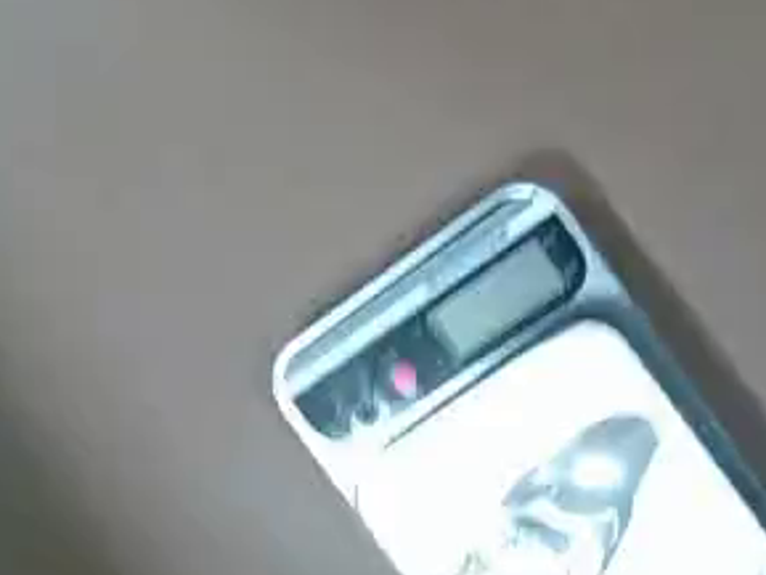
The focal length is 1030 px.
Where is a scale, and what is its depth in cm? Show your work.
Location: (581, 531)
Opposite edges: (394, 558), (687, 372)
Apparent size = √((687 - 394)² + (558 - 372)²) = 347 px
Physical size ≈ 14.2 cm
Depth = focal length · physical size / apparent size = 1030 · 14.2 / 347 = 42.1 cm
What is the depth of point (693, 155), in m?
0.40
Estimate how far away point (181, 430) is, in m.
0.47
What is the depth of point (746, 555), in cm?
40.0
